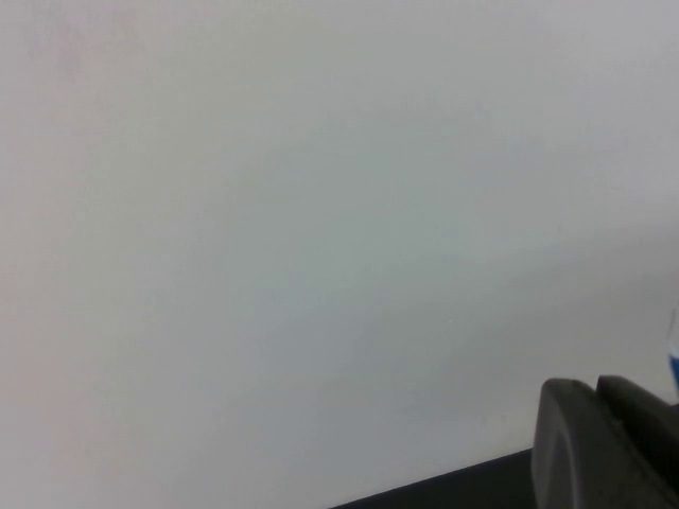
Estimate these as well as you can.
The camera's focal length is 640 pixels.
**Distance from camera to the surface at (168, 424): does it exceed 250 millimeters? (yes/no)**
yes

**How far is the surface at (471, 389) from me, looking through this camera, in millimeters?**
588 millimeters

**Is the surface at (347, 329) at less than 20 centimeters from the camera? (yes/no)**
no

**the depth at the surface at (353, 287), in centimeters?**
52.5 centimeters

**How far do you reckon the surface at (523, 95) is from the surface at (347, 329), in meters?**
0.231 meters

